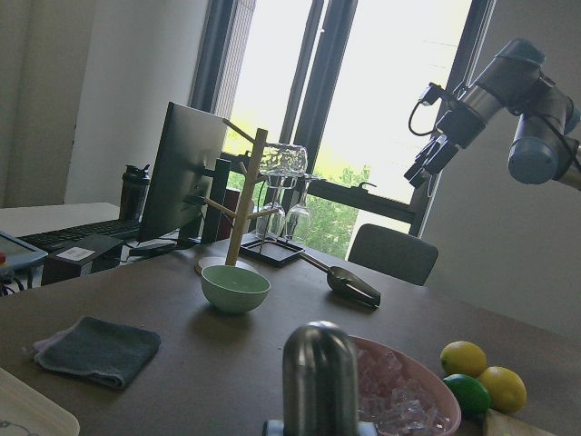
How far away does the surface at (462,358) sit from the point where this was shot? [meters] 0.734 m
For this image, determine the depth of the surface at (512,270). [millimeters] 2168 mm
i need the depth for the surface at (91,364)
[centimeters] 51.7 cm
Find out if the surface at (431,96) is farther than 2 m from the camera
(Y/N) N
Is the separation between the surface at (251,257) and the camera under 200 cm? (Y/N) Y
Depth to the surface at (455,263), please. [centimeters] 226.9 cm
